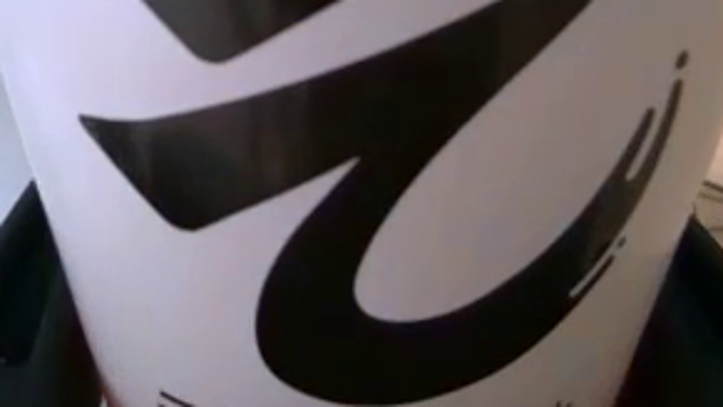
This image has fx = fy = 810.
Prompt: Would the spot at pixel column 244, row 398 be more than 9.2 cm from the camera in this shot? Answer yes or no.
Response: no

Prompt: Camera-to-spot at pixel column 458, row 276 range?
Response: Its depth is about 6.6 cm.

Prompt: Looking at this photo, what's the depth of the spot at pixel column 458, row 219?
Response: I'd estimate 6.3 cm.

Prompt: Distance of the spot at pixel column 165, row 304 from the lens?
Response: Roughly 6.9 cm from the viewpoint.

Prompt: What is the distance between the camera and the spot at pixel column 530, row 403?
Response: The camera is 7.7 cm from the spot at pixel column 530, row 403.

